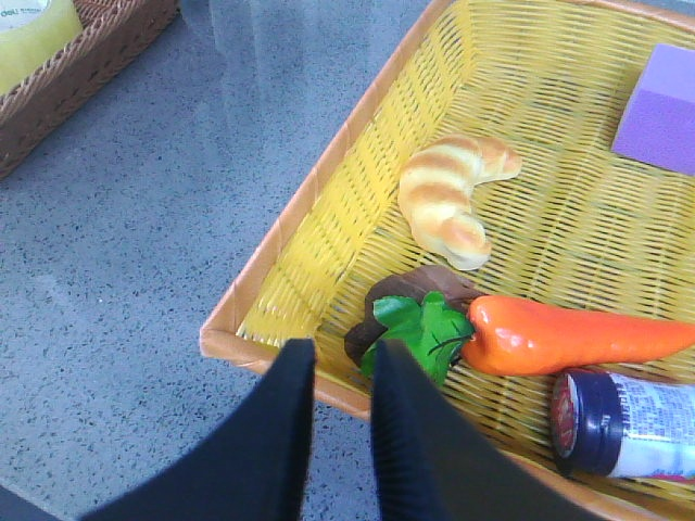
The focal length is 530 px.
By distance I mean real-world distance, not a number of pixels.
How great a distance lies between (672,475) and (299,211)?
0.211 m

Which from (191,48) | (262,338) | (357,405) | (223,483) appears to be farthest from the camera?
(191,48)

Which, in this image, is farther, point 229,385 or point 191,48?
point 191,48

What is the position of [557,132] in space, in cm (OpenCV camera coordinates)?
(16.7, -9.0, 42.1)

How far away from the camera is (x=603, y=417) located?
0.792ft

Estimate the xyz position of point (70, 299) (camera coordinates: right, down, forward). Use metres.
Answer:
(-0.171, 0.032, 0.337)

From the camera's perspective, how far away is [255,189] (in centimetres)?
39.3

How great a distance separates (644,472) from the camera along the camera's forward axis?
0.780 feet

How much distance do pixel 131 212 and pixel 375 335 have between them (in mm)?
208

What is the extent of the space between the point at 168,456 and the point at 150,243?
0.471 feet

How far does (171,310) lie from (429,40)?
0.266 m

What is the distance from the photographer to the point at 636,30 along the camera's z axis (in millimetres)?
423

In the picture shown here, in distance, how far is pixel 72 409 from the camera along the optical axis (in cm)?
29.6

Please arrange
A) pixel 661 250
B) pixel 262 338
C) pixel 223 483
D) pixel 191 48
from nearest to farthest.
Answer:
pixel 223 483 → pixel 262 338 → pixel 661 250 → pixel 191 48

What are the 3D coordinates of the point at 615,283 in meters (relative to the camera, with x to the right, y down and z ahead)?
(0.171, 0.023, 0.339)

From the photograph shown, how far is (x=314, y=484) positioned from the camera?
0.272 meters

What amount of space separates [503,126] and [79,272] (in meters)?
0.326

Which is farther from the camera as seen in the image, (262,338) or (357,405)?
(262,338)

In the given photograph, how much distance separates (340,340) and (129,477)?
12.9cm

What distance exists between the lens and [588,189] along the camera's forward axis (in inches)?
15.23

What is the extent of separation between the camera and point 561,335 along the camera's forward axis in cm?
27.0

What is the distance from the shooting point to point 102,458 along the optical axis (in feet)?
0.924

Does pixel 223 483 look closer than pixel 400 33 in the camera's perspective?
Yes
